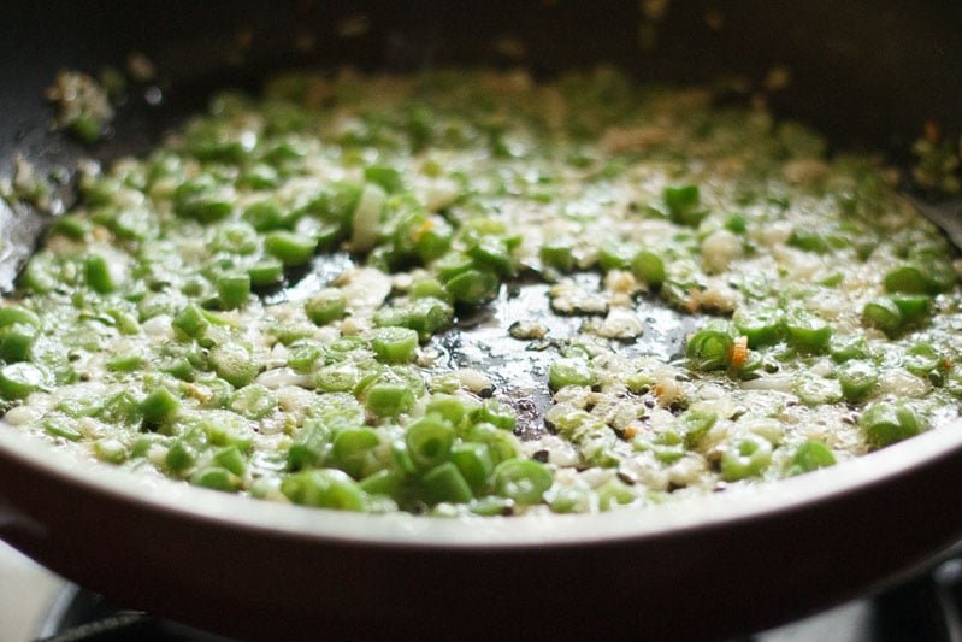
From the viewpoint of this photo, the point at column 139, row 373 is 32.7cm away.
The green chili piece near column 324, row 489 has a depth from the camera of 27.2cm.
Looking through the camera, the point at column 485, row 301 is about 35.1cm away.
